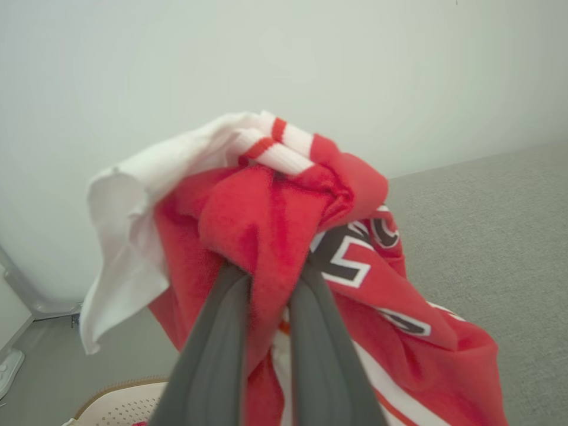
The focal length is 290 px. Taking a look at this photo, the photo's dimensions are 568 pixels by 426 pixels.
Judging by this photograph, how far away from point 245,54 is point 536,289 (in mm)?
584

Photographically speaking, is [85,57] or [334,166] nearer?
[334,166]

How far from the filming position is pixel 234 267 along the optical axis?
8.9 centimetres

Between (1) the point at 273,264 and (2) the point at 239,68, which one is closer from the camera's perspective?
(1) the point at 273,264

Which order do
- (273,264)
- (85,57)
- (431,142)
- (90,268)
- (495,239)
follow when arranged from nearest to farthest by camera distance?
(273,264) < (495,239) < (85,57) < (431,142) < (90,268)

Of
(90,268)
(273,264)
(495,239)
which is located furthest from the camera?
(90,268)

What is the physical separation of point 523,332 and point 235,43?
61.7 cm

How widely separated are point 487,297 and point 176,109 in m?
0.634

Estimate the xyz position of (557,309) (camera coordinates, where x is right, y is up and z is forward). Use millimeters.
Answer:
(213, -75, 242)

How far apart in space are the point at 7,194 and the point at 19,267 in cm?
26.4

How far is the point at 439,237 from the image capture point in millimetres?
343

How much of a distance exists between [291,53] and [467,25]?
33.6cm

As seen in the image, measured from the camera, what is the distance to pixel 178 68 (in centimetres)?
59.6

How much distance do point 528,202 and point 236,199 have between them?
39.0cm

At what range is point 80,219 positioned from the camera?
758 millimetres

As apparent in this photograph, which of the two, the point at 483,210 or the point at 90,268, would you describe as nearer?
the point at 483,210

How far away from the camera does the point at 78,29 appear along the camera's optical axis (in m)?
0.546

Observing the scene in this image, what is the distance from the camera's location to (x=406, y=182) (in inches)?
18.33

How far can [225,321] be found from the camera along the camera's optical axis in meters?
0.069

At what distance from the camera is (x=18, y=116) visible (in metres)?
0.624

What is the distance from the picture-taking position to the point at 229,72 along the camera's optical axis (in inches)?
23.81

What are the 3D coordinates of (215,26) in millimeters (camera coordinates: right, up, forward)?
(-135, 367, 561)

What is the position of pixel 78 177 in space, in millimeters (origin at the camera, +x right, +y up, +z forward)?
(-530, 93, 707)
